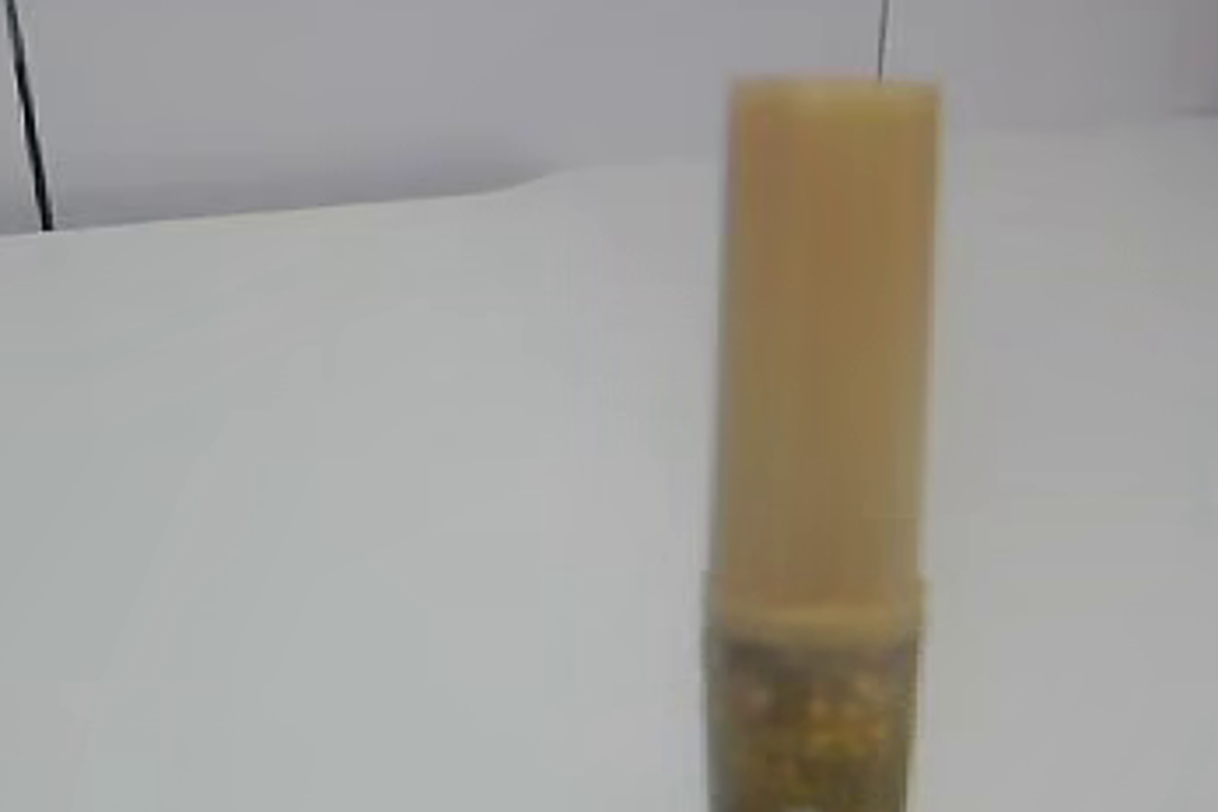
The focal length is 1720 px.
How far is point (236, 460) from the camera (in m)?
0.550
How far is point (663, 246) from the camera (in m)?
0.737
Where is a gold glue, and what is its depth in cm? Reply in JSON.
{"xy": [820, 666], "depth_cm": 10.2}
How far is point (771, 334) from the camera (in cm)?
9.7
